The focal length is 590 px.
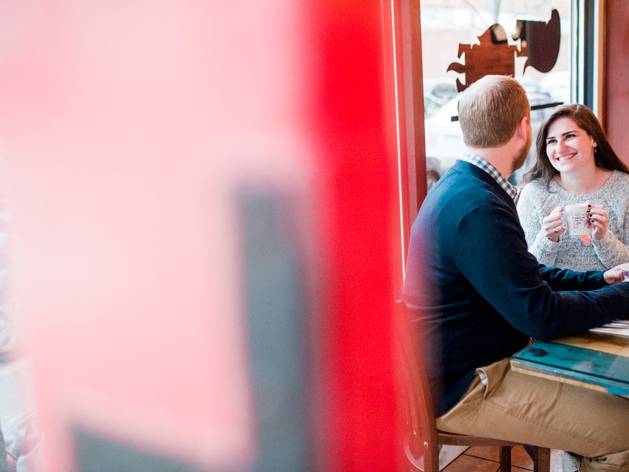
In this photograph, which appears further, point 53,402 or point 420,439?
point 420,439

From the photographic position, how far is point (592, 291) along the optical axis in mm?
1596

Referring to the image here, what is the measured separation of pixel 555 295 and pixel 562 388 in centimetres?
29

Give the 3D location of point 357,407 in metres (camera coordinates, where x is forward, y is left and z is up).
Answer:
(2.04, -0.15, -0.59)

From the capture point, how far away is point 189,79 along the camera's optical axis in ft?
4.72

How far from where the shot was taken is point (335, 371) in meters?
1.94

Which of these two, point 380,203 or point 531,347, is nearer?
point 531,347

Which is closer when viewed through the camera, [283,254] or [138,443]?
[138,443]

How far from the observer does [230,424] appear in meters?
1.59

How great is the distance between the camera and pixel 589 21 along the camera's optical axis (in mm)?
3847

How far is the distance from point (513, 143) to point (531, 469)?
1.34 meters

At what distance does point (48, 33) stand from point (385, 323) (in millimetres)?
1441

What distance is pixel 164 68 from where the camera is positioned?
1.38 meters

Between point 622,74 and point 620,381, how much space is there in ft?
11.0

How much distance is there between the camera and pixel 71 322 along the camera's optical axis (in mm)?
1226

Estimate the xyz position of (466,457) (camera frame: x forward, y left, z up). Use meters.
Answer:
(2.46, -0.63, -0.92)

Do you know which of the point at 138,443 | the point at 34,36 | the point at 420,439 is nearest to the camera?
the point at 34,36

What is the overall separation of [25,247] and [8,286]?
3.1 inches

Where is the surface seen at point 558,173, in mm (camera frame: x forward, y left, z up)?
(2479, -1017, 263)

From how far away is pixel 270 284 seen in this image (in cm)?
170

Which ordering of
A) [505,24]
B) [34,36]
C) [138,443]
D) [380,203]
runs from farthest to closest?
[505,24] → [380,203] → [138,443] → [34,36]

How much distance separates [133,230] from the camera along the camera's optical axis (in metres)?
1.35

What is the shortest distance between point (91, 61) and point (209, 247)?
0.52m
